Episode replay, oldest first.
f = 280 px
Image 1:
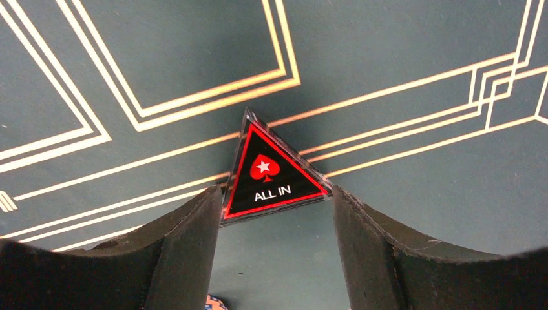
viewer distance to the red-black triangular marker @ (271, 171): 5.7 inches.
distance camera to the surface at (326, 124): 5.5 inches.
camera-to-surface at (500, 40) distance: 5.0 inches.
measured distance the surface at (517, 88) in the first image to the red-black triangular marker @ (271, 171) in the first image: 5.2 inches.
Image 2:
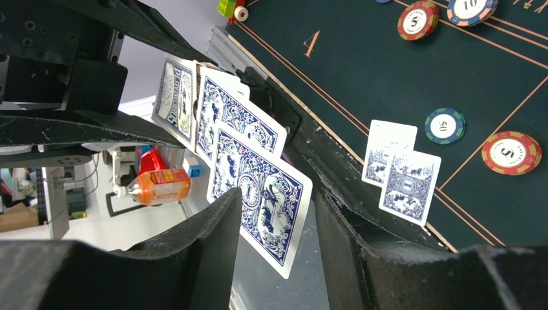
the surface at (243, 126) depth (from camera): 6.3 inches.
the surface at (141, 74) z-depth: 26.8 inches.
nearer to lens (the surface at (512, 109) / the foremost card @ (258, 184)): The foremost card @ (258, 184).
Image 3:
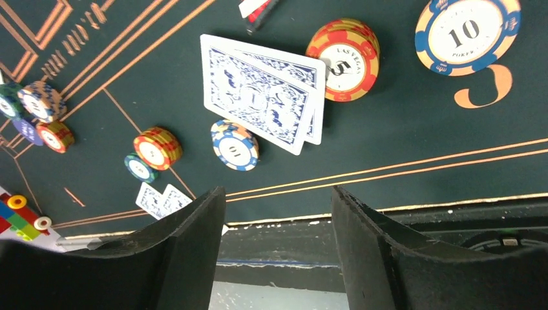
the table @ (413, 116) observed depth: 6.7 inches.
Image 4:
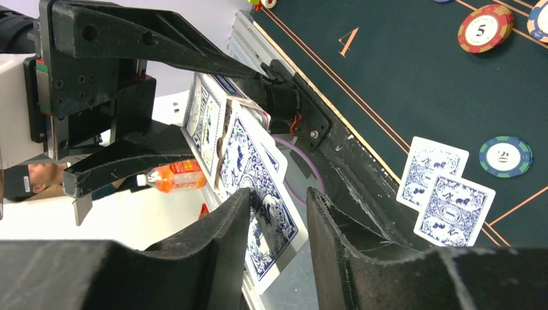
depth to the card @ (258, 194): 5.7 inches.
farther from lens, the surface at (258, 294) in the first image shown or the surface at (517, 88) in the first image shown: The surface at (258, 294) in the first image shown.
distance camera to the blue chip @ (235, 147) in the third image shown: 8.9 inches.
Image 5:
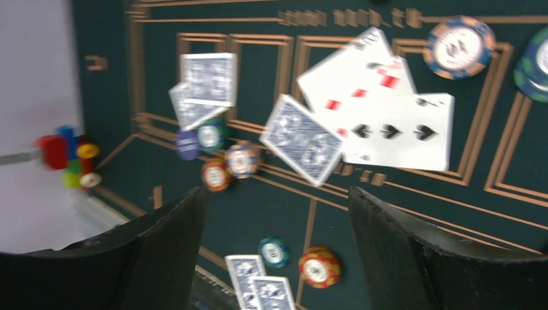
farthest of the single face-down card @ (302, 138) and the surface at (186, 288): The single face-down card @ (302, 138).
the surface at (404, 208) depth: 10.1 inches.
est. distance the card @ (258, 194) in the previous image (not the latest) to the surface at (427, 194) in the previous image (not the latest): 10.6 inches.
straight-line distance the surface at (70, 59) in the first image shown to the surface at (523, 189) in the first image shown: 10.2 inches.
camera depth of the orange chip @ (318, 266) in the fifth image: 11.8 inches.
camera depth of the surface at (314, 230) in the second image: 19.0 inches.
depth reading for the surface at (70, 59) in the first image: 4.3 inches.
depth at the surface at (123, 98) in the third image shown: 10.3 inches.
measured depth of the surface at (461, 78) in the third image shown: 5.8 inches.
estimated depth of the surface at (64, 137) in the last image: 21.0 inches.
